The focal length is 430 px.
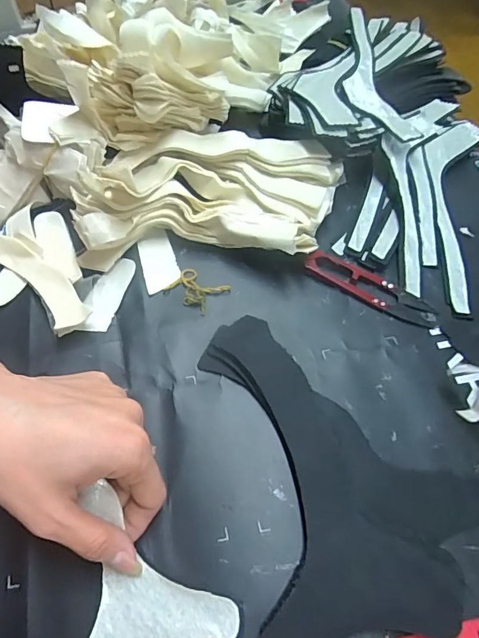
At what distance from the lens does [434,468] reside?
0.903 ft

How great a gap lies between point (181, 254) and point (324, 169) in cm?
13.5

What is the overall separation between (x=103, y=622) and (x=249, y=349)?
0.17m

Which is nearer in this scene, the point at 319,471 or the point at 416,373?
the point at 319,471

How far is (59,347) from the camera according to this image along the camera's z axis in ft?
0.98

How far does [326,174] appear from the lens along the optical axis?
0.35 m

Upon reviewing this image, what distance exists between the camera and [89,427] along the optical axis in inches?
8.21

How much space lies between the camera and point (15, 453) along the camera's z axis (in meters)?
0.19

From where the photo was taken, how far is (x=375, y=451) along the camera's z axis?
27.6 centimetres

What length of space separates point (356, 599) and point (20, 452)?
7.23 inches

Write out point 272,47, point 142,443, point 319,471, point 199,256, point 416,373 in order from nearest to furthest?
1. point 142,443
2. point 319,471
3. point 416,373
4. point 199,256
5. point 272,47

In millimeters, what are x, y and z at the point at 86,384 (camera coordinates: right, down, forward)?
(-87, 37, 237)

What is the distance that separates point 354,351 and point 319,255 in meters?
0.08

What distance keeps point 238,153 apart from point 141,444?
23.8 cm

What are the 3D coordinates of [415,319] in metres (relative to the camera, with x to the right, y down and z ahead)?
(0.124, 0.000, 0.323)

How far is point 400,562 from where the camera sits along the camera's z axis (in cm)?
24.1

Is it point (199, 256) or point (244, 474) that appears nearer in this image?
point (244, 474)

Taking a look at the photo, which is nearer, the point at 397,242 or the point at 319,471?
the point at 319,471

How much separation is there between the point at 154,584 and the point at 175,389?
4.39 inches

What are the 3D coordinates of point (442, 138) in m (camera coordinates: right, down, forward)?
(0.175, -0.159, 0.394)

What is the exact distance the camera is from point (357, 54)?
0.39 meters

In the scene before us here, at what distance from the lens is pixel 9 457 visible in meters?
0.19

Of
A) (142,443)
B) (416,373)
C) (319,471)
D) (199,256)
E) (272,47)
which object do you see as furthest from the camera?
(272,47)
